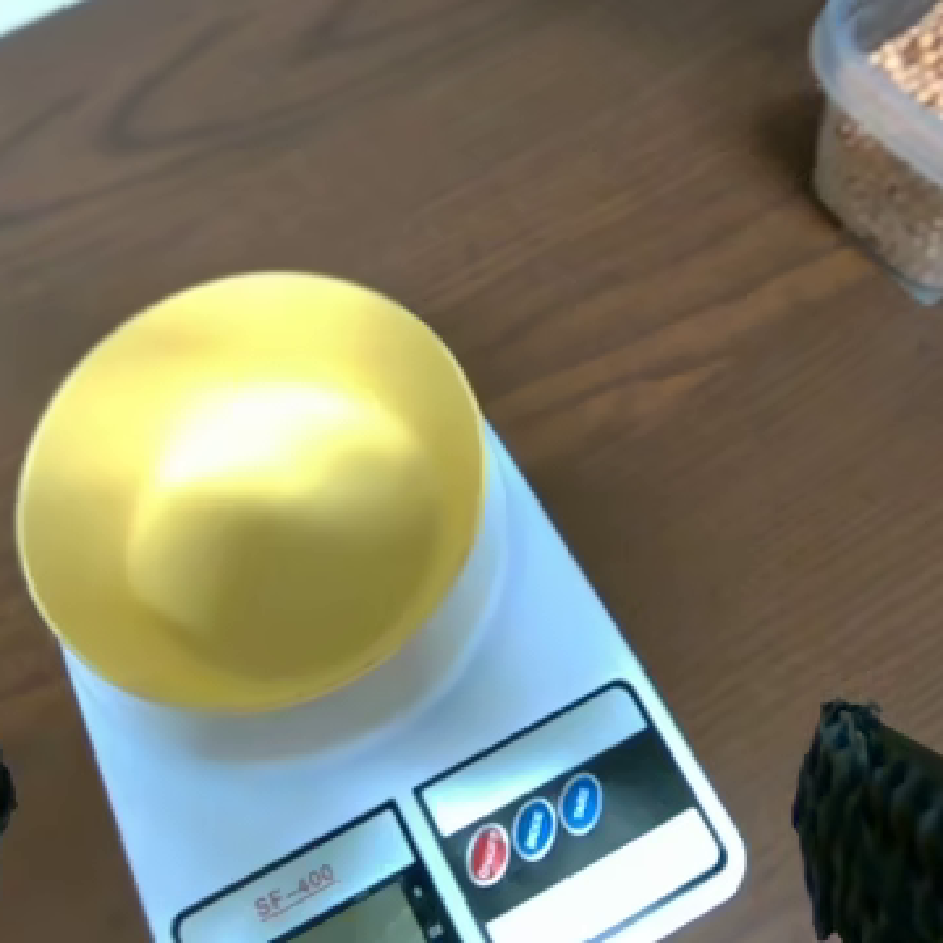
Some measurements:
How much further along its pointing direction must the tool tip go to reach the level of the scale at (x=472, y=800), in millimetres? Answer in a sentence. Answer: Projected onto the approach axis, the distance from the fingertips to the scale at (x=472, y=800) comes to 98 mm.
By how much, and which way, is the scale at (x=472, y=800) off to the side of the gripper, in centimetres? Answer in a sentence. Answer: For the fingers to line up with the scale at (x=472, y=800), the hand should shift 1.9 cm right.
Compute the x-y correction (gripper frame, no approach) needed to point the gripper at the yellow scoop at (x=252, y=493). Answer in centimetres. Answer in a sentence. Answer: To center the yellow scoop at (x=252, y=493) on the tool axis, the gripper moves 4.5 cm left and 4.5 cm down.
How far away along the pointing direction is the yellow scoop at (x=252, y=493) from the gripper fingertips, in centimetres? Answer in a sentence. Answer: For the fingertips to be even with the yellow scoop at (x=252, y=493), the arm must advance 15.3 cm.
